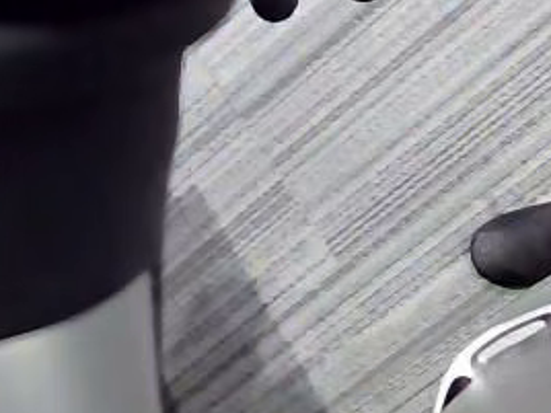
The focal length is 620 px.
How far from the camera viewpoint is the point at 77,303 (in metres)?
0.07

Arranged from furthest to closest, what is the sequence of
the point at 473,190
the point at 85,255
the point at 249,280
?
the point at 249,280
the point at 473,190
the point at 85,255

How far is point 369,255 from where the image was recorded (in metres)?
0.68

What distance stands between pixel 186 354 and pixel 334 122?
0.33 meters

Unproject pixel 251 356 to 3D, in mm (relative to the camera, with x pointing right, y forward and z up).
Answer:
(-27, 734, -165)

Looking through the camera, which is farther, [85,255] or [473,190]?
[473,190]

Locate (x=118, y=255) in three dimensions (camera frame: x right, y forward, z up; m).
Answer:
(-0.016, 0.066, -0.005)

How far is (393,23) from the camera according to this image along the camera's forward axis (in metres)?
0.69

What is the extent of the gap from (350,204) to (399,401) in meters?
0.20

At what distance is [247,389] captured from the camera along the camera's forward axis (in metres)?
0.73

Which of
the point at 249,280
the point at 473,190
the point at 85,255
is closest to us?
the point at 85,255

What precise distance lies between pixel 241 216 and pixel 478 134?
0.29 meters

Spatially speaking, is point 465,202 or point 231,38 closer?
point 465,202

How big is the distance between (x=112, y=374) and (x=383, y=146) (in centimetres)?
62.9

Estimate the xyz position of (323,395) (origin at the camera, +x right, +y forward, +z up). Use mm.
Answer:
(51, 691, -195)

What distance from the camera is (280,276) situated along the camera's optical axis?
72.5 centimetres

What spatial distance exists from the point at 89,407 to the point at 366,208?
625 millimetres

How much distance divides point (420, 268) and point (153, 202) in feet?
2.00

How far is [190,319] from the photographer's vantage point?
2.549ft

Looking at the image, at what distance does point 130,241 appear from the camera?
0.07 meters

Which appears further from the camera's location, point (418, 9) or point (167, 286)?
point (167, 286)

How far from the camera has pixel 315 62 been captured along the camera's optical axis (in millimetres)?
726

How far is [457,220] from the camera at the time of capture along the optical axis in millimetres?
639
